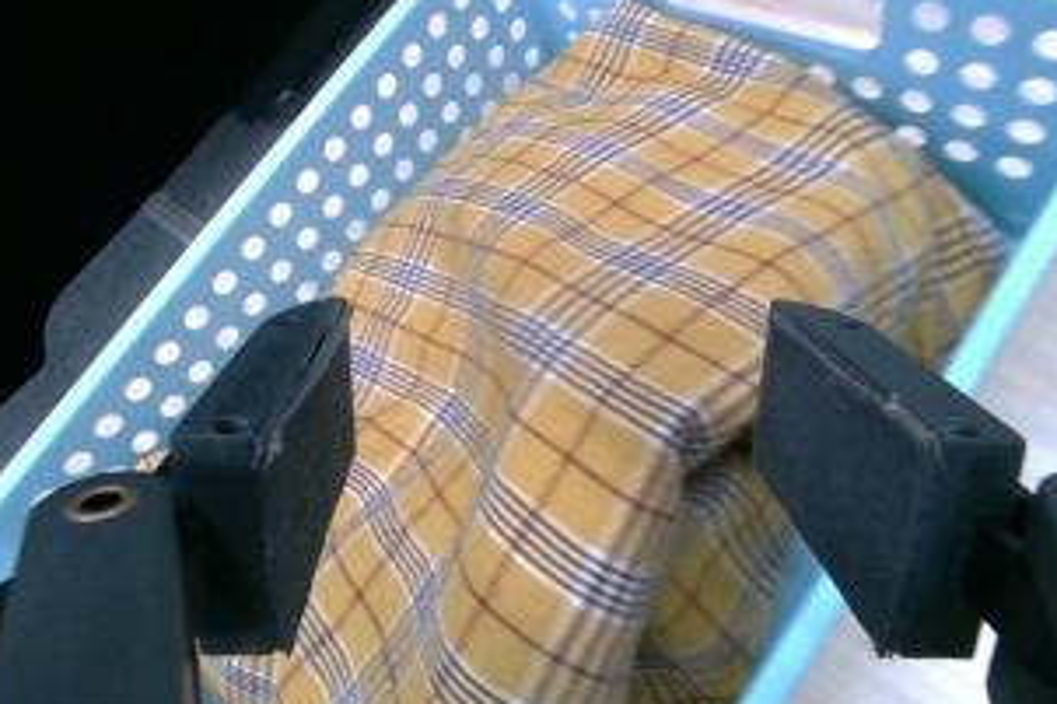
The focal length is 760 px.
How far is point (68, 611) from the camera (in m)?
0.054
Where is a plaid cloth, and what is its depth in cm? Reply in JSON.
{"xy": [673, 187], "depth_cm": 19.7}
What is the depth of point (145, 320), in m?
0.250
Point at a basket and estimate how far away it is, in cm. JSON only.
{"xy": [974, 40], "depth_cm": 19.9}
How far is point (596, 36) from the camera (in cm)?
27.3
